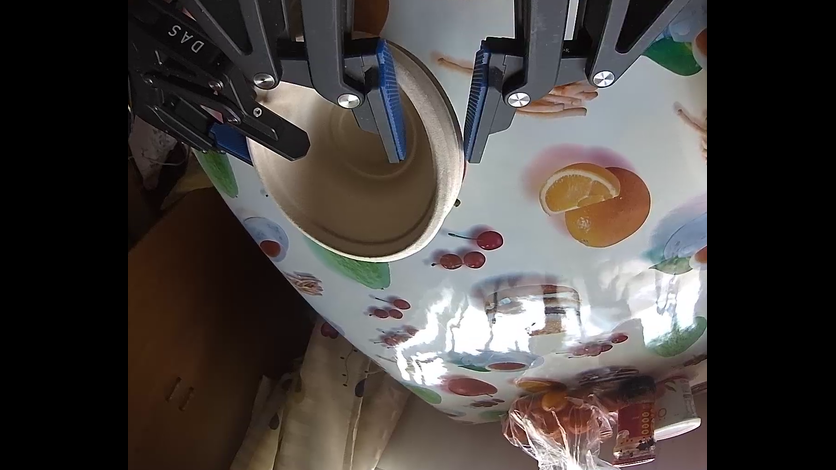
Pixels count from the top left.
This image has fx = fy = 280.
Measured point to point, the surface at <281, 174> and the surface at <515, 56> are one hundred fifty-seven millimetres apart.
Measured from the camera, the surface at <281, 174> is one hundred sixty-eight millimetres away.
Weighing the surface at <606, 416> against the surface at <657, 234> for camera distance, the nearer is the surface at <657, 234>.
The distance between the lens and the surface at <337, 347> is five hundred seventy-seven millimetres.
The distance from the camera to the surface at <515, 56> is sixty-three millimetres.
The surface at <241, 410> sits seven hundred two millimetres from the camera.
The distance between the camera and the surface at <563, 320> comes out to two hundred forty-two millimetres.
